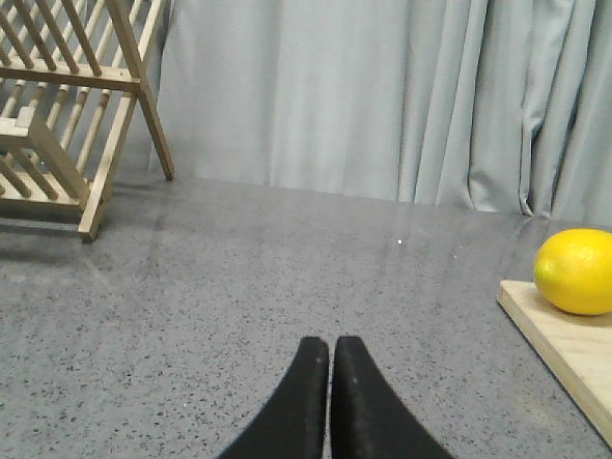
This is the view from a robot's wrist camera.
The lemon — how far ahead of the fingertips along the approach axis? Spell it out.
Twenty-three centimetres.
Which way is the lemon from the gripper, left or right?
Right.
